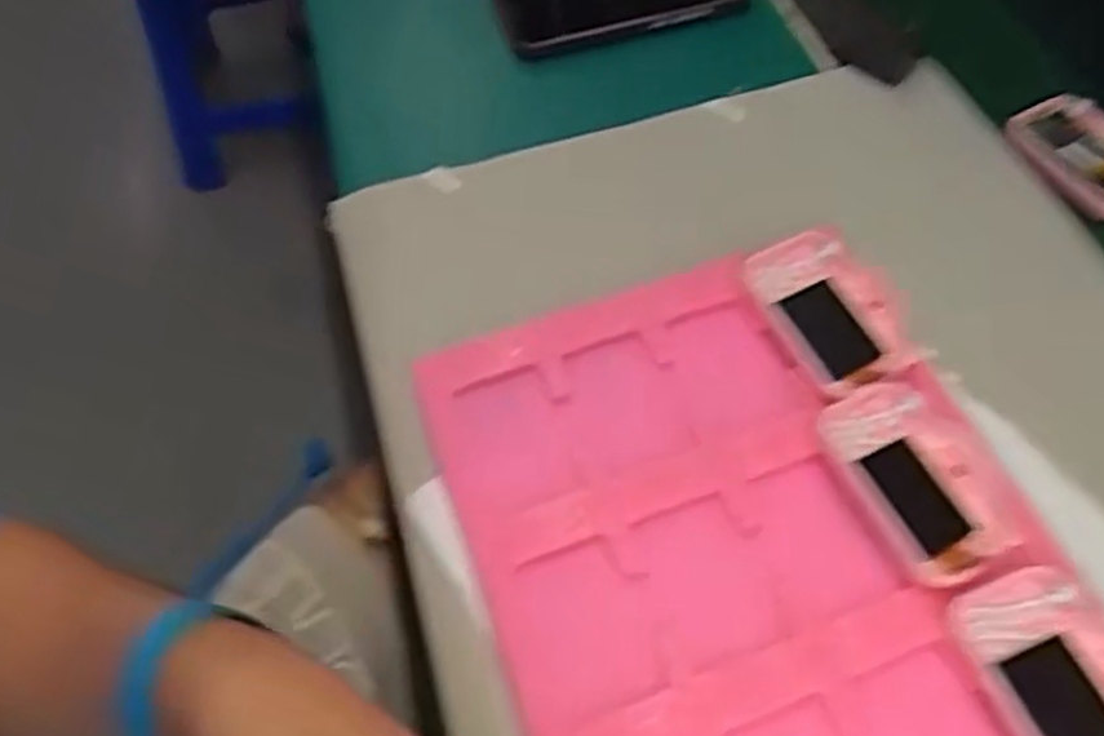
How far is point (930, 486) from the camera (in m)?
0.391
